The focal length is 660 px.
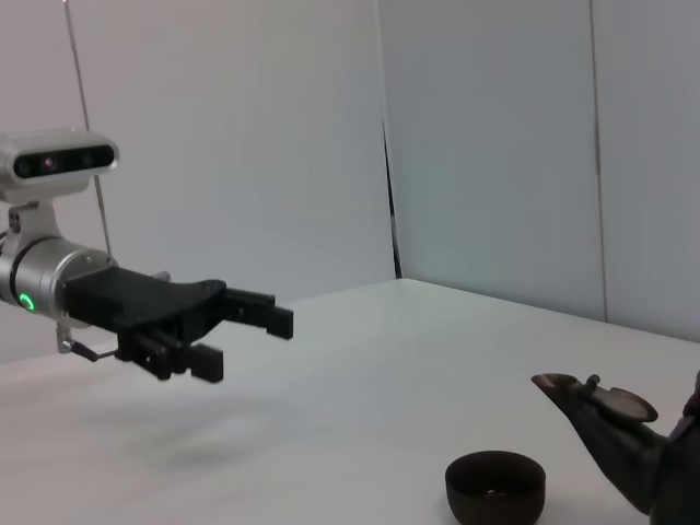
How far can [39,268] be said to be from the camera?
17.67 inches

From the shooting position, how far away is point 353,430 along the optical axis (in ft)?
1.607

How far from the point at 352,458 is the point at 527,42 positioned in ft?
1.570

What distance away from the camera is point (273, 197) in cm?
88.3

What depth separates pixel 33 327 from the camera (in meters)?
0.765

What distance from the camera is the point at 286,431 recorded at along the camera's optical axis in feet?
1.638

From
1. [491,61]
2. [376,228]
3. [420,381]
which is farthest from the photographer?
[376,228]

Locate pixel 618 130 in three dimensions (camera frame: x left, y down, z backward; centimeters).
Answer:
(-24.6, -12.6, -63.0)

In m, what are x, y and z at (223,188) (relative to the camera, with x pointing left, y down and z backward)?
(0.171, -0.097, -0.848)

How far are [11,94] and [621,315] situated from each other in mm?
682

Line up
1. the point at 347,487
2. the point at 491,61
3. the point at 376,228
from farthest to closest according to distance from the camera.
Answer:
the point at 376,228 → the point at 491,61 → the point at 347,487

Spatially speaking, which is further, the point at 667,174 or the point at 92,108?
the point at 92,108

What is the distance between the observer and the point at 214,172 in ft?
2.754

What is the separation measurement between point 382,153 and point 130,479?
62.0cm

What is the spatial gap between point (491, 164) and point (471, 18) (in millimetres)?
167

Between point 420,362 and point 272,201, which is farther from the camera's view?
point 272,201

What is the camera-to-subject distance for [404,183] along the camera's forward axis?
944 mm

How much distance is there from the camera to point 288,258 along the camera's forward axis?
90.6cm

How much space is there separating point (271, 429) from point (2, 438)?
0.226 m

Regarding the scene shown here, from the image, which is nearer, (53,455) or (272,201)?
(53,455)

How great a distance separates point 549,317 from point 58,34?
62.1cm

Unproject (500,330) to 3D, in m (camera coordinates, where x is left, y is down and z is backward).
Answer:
(-0.150, 0.070, -0.697)

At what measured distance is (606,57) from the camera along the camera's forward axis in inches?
24.57
